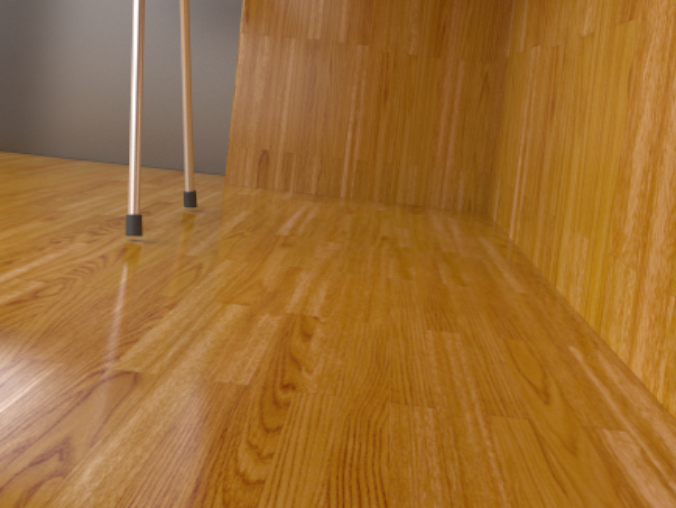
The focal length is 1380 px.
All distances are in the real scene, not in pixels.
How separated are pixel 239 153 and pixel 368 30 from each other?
30 centimetres

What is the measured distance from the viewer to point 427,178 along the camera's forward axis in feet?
7.74

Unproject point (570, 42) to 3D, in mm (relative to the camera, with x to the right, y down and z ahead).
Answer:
(248, -225, 1483)

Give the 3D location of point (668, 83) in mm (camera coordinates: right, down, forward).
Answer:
(222, -115, 942)

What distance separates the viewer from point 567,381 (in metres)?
0.90

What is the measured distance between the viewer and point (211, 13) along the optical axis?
2588mm

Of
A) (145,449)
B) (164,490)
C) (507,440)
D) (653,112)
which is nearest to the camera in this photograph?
(164,490)

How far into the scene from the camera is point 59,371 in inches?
29.9

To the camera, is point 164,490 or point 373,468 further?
point 373,468

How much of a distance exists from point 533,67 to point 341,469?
129 centimetres

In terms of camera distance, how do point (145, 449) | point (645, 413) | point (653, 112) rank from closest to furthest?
1. point (145, 449)
2. point (645, 413)
3. point (653, 112)

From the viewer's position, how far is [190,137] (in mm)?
1784

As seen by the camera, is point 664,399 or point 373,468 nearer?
point 373,468

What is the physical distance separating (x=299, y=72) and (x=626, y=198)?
1348mm

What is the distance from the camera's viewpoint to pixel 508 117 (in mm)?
2142

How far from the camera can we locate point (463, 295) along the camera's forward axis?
1.27 metres

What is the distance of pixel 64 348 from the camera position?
0.82m

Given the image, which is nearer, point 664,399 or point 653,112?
point 664,399

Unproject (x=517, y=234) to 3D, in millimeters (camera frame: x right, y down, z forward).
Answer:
(234, -26, 1820)

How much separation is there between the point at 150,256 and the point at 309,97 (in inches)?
43.0

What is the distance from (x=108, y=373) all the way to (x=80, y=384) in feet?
0.12

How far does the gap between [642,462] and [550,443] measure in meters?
0.05

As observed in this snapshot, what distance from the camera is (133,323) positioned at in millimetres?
934
